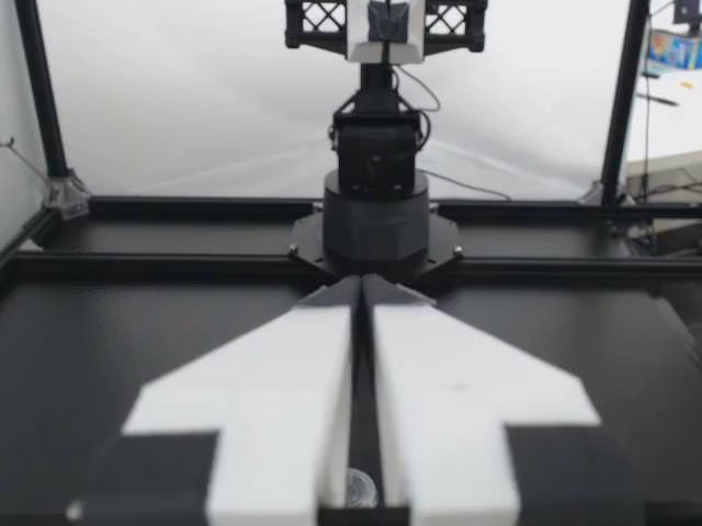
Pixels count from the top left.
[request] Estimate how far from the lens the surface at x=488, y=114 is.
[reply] Roughly 0.955 meters.
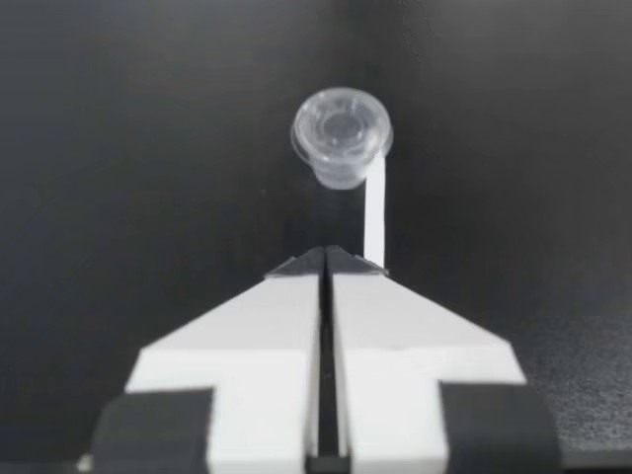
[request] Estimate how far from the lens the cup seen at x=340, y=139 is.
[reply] Roughly 0.284 meters.
